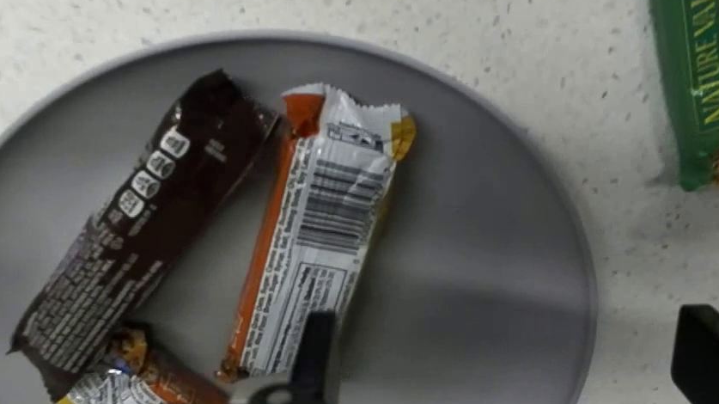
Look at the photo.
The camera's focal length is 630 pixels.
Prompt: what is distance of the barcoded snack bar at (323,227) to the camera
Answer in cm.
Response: That's 22 cm.

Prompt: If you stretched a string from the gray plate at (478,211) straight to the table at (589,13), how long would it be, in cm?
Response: Somewhere around 8 cm.

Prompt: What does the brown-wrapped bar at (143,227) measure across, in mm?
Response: Best guess: 29 mm.

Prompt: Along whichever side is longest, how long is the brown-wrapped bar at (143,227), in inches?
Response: Around 5 in, longest side.

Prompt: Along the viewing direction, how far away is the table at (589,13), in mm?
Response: It's roughly 226 mm from the lens.

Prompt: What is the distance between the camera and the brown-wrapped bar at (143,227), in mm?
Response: The camera is 209 mm from the brown-wrapped bar at (143,227).

